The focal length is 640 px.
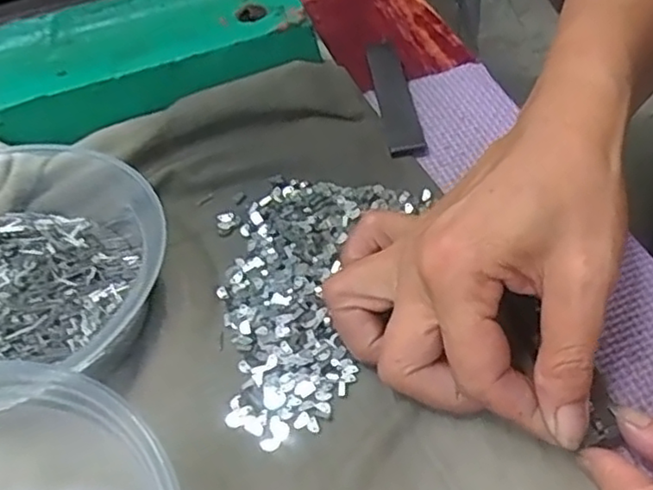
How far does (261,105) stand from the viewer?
335 millimetres

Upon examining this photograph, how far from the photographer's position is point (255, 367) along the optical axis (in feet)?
0.856

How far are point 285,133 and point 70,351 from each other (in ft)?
0.469

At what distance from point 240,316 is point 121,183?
0.090 meters

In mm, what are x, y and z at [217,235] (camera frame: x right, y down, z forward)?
(-46, -3, 314)

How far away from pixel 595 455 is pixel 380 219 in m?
0.122

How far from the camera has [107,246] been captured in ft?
0.995

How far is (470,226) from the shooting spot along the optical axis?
0.202m

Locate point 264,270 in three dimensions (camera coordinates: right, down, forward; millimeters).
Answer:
(-24, 12, 290)

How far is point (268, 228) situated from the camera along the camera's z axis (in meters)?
0.306

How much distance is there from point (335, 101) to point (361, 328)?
146 mm

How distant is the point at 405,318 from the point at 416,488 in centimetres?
6.0

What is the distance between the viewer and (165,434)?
9.89 inches

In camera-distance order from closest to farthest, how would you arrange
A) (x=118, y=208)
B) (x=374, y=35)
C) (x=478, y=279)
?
1. (x=478, y=279)
2. (x=118, y=208)
3. (x=374, y=35)

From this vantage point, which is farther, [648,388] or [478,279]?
[648,388]

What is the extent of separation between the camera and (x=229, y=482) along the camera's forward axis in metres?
0.235

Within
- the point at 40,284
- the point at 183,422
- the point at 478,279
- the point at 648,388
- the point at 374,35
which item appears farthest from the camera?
the point at 374,35

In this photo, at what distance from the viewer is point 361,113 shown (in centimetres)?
34.7

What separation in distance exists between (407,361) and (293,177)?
130 mm

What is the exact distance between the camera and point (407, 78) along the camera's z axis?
376 mm

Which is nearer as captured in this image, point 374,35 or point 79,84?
point 79,84

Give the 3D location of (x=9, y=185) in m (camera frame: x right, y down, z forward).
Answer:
(-0.131, -0.024, 0.321)

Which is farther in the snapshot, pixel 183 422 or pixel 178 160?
pixel 178 160
